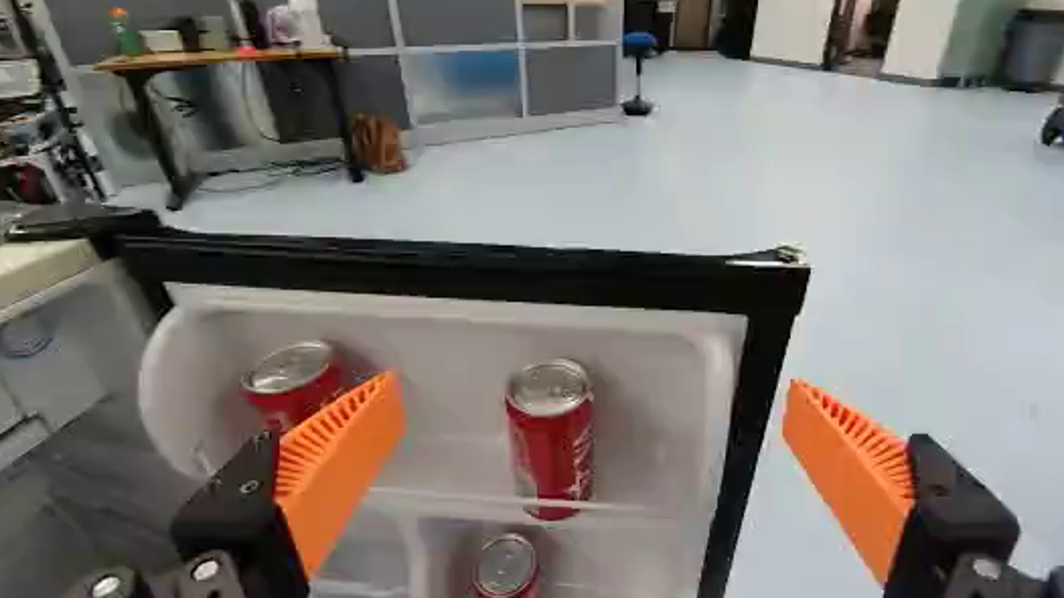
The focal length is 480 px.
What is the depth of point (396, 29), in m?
3.207
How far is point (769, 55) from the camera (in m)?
8.014
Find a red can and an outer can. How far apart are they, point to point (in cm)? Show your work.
Red can: at (550, 394), depth ≈ 31.8 cm
Outer can: at (292, 380), depth ≈ 31.6 cm
Difference across the image ≈ 16.8 cm
Depth difference = 31.8 - 31.6 = 0.2 cm
Total distance = √(difference across the image² + depth difference²) = √(16.8² + 0.2²) = 16.8 cm
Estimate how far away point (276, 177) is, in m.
3.020
